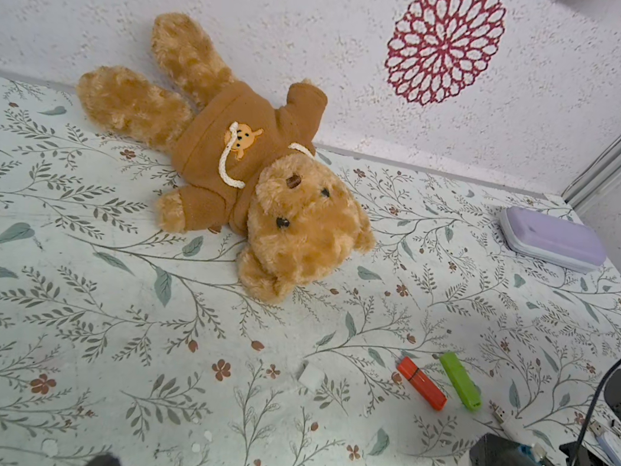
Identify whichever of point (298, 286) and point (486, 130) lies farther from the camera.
Point (486, 130), it's more distant.
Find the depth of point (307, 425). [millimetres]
Roughly 332 millimeters.
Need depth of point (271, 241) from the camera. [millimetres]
I'd estimate 378 millimeters.
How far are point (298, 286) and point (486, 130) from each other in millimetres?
roughly 466 millimeters
